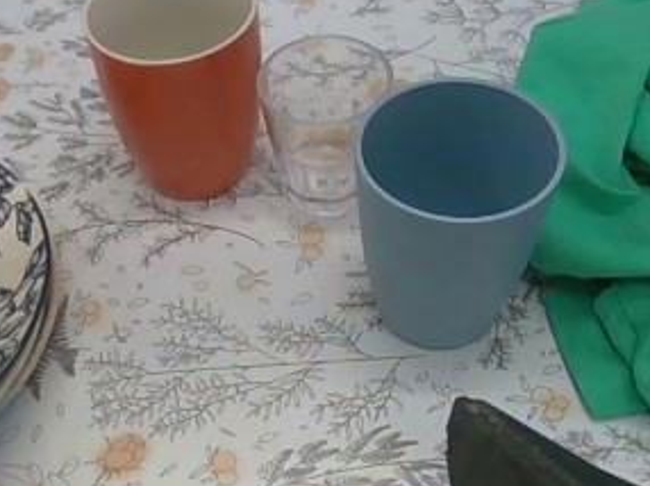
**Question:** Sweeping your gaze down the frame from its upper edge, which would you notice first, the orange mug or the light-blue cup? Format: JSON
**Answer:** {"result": "the orange mug"}

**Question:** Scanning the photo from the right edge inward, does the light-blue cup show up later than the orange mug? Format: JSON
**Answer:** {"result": "no"}

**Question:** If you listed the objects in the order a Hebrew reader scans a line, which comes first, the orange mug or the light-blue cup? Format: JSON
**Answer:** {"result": "the light-blue cup"}

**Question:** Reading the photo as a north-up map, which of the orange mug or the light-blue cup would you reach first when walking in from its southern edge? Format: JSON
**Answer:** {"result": "the light-blue cup"}

